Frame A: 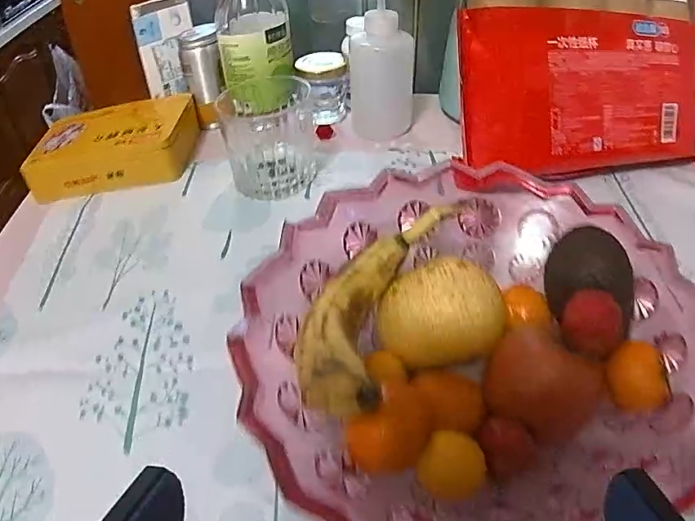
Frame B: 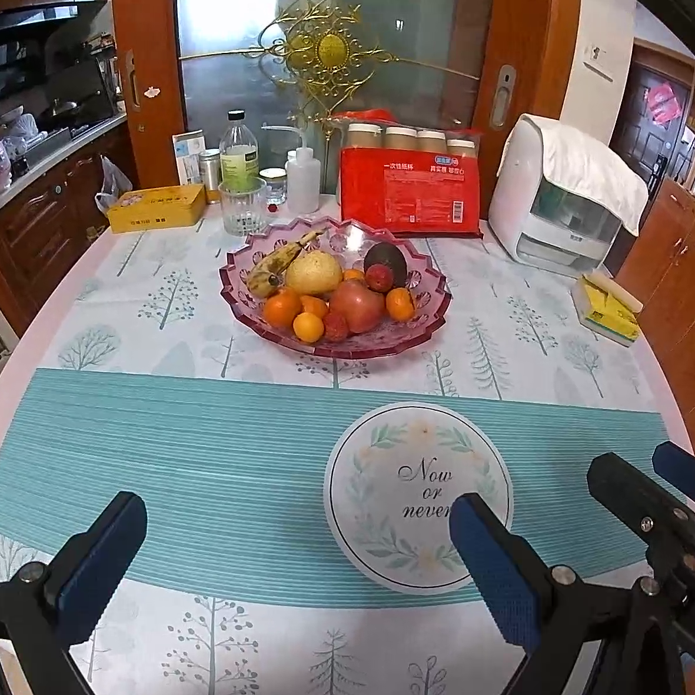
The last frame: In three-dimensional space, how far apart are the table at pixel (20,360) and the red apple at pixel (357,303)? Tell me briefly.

Just about 480mm.

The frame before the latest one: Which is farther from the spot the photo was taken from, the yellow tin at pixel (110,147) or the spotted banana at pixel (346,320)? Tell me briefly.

The yellow tin is the more distant one.

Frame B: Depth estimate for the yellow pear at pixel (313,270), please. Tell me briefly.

It's roughly 421mm from the lens.

